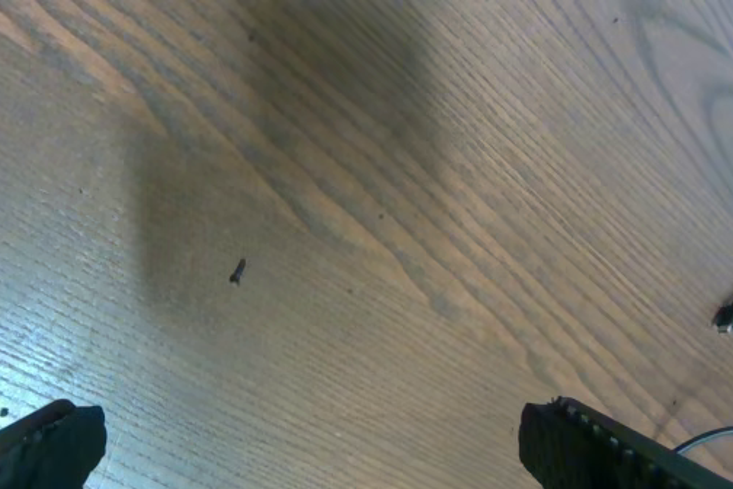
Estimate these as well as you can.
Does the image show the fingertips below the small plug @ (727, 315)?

Yes.

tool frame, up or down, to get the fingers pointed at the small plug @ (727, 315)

Go down.

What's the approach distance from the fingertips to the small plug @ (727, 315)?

That'd be 23.0 cm.

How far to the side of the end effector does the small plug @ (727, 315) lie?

Estimate: 31.3 cm to the right.

